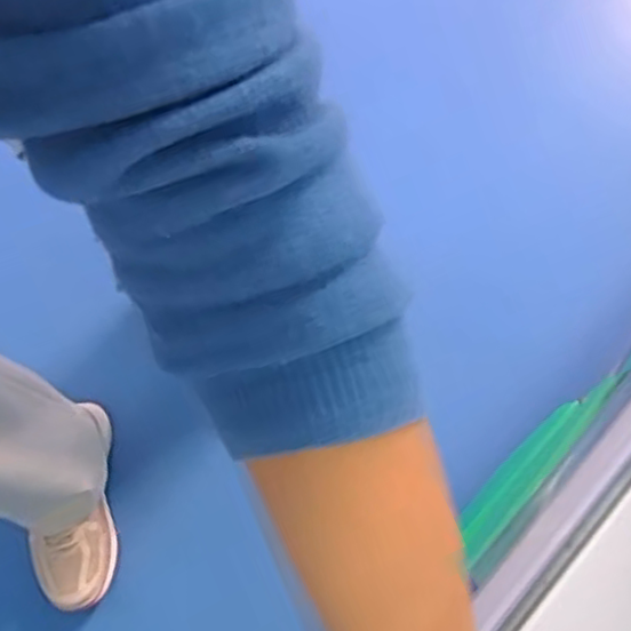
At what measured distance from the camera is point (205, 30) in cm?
17.2

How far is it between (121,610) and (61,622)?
73 millimetres

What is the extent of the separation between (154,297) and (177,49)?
3.14 inches

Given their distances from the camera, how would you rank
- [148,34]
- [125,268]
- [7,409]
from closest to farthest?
[148,34]
[125,268]
[7,409]

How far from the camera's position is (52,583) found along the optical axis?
95.7cm

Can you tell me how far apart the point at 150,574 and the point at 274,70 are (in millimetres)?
954

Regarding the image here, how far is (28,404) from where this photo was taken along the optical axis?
0.868 metres

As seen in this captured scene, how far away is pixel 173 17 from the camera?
0.553 feet

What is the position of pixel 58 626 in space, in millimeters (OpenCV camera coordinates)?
(-320, 400, 989)

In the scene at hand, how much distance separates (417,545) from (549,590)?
0.180m

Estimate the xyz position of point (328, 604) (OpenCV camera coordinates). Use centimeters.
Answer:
(0.6, 10.2, 25.8)

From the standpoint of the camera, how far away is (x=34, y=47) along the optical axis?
6.84 inches

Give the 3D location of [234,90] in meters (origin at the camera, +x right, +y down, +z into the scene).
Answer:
(-0.018, -0.054, 0.178)

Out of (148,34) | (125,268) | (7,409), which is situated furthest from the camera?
(7,409)

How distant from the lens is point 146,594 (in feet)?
3.316

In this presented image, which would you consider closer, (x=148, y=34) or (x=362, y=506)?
(x=148, y=34)

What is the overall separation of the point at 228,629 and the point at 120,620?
0.140 m

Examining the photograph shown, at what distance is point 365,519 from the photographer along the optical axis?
247 millimetres

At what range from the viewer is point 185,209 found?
0.193 meters

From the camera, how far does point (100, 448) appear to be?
98.7 cm

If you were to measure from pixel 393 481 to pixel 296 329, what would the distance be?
70 millimetres

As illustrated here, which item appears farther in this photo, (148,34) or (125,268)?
(125,268)
